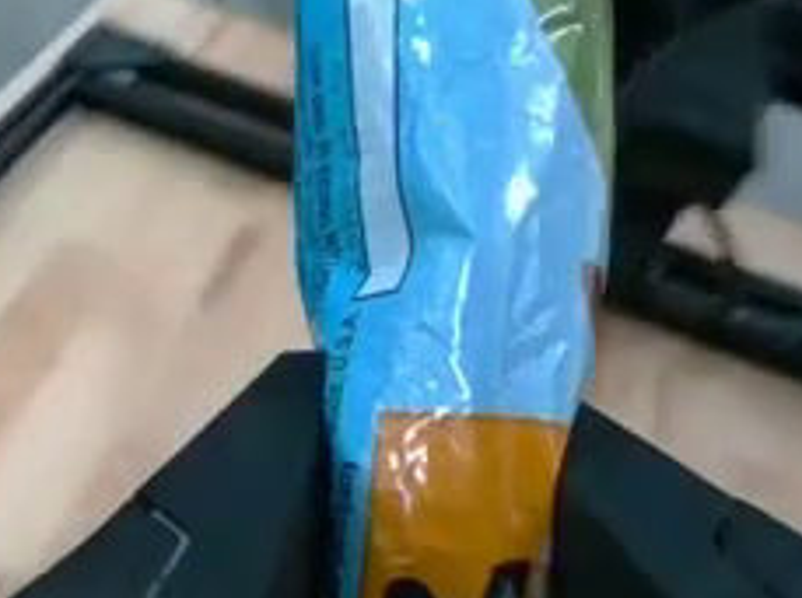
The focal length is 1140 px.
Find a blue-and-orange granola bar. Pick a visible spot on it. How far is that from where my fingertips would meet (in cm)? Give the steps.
Where the fingertips would meet: at (402, 404), depth ≈ 11.0 cm
Blue-and-orange granola bar: at (446, 92), depth ≈ 9.1 cm
Ahead = object depth - fingertip depth = 9.1 - 11.0 = -1.9 cm
Right of the fingertips ≈ 0.2 cm
Down from the fingertips ≈ -2.8 cm
Distance = sqrt(ahead^2 + right^2 + down^2) = sqrt((-1.9)^2 + 0.2^2 + (-2.8)^2) = 3.4 cm
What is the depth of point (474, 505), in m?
0.082
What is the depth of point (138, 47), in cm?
78.6
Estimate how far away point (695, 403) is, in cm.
66.2
